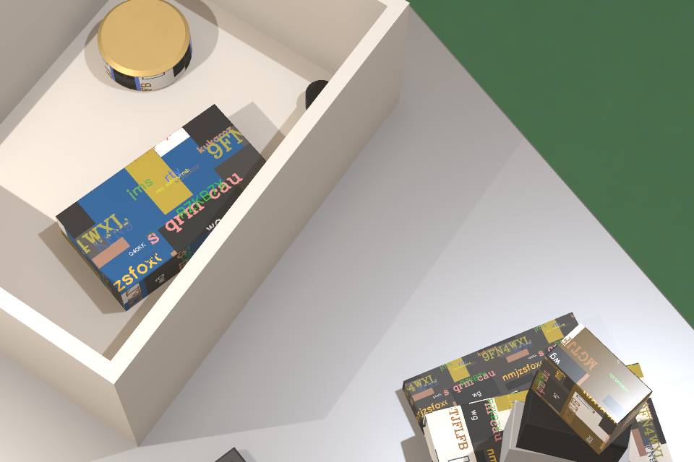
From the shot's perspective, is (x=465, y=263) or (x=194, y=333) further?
(x=465, y=263)

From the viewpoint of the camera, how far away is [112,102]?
1.411 meters

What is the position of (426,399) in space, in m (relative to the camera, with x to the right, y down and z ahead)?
(0.066, 0.141, 1.281)

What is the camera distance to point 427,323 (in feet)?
4.369

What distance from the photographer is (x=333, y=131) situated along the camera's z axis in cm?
127.7

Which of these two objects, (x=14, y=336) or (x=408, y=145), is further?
(x=408, y=145)

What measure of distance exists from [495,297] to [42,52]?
467 millimetres

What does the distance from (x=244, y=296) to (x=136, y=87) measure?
0.233m

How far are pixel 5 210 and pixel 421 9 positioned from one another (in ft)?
3.831

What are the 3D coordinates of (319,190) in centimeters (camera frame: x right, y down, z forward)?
(-2.4, -3.6, 134.0)

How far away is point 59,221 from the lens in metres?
1.320

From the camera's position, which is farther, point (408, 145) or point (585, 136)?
point (585, 136)

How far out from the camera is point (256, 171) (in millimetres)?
1340

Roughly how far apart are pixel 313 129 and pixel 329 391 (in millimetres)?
234

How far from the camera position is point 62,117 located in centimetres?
140.3

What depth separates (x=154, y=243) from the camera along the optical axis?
1.310 meters

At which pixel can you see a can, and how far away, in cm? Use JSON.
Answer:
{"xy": [144, 44], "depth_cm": 139.6}

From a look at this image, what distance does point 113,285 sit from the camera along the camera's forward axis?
50.97 inches
